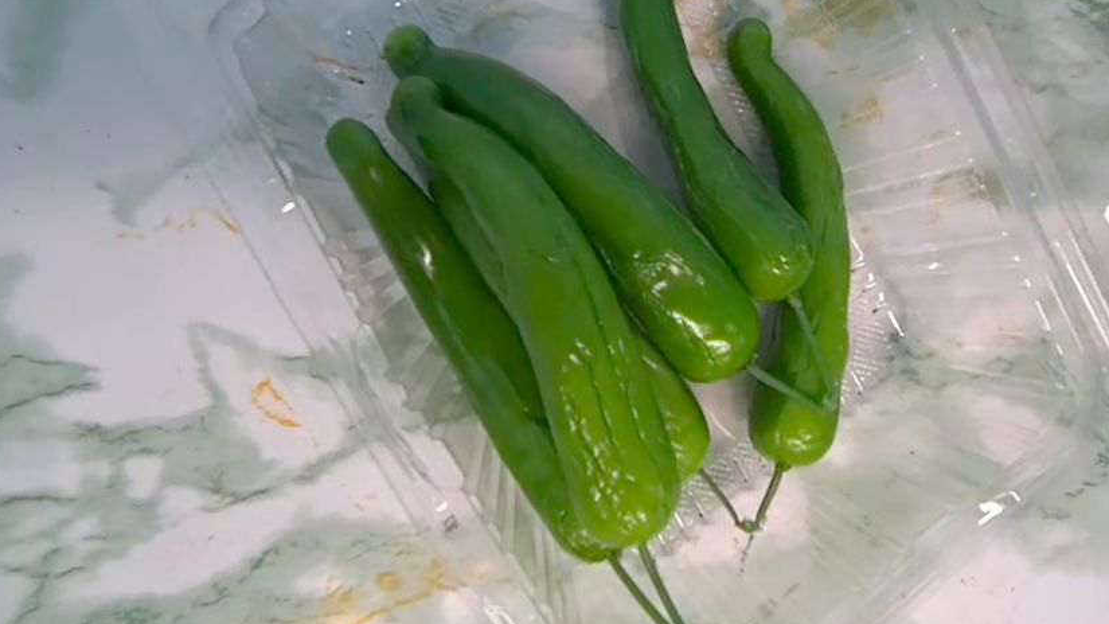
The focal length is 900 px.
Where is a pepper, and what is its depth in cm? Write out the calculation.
Location: (687, 296)
Opposite edges: (452, 49), (747, 364)
Span in the image = √((747 − 452)² + (364 − 49)²) = 432 px
Actual span ≈ 9.0 cm
Distance from the camera = focal length × actual span ÷ span in the image = 900 × 9.0 ÷ 432 = 18.8 cm
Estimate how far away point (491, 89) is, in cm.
19.0
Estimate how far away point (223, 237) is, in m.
0.195
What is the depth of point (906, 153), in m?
0.243
